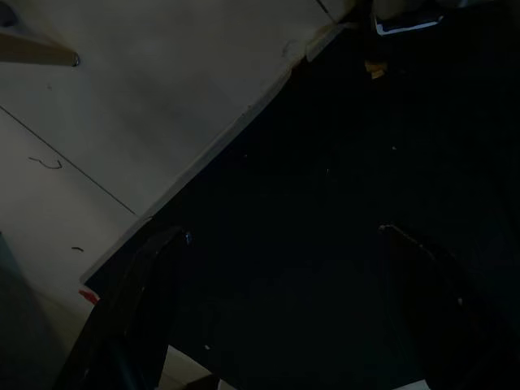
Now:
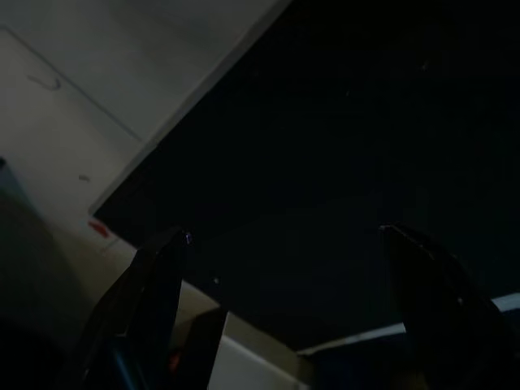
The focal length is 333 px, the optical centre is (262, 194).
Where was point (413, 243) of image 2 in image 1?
on the gripper
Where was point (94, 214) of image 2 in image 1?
[85, 283]
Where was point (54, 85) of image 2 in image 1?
[56, 166]
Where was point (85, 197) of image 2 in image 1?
[78, 266]
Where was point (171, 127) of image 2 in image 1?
[164, 202]
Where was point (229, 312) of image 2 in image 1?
[221, 380]
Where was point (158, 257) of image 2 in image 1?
on the gripper
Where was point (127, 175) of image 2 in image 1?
[120, 245]
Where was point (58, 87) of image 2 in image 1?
[59, 167]
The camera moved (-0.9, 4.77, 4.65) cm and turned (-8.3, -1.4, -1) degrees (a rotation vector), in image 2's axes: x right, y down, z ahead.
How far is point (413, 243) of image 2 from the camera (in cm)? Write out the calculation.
Same point in image 1: it moves with the camera, so can't triangulate
Estimated depth ~ 9.2 cm
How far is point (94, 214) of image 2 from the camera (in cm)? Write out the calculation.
Same point in image 1: (85, 283)
Lens distortion: small
Without the rotation = (85, 283) rotated by (8.3, 1.4, 1) degrees = (99, 229)
Disparity in y = 229 - 214 = 15 px
Pixels from centre = 229 - 194 = 35 px
Depth = (focal length * move down - pixels from centre * move ahead) / disparity = (333 * 4.77 - 35 * 4.65) / 15 = (1588.41 - 162.75) / 15 = 1425.66 / 15 = 95.0 cm
